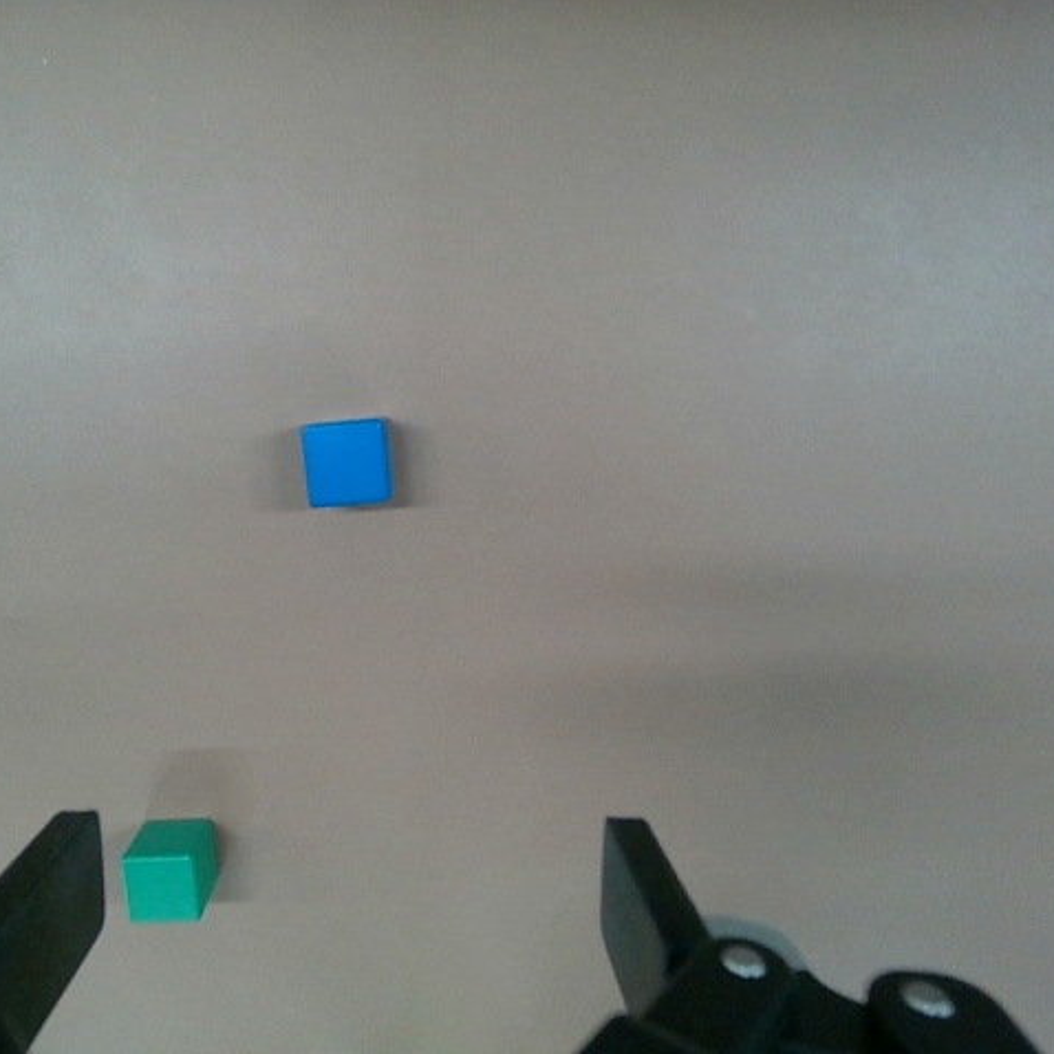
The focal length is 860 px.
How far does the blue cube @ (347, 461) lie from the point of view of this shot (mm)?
516 millimetres

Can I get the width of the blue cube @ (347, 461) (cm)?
5.2 centimetres

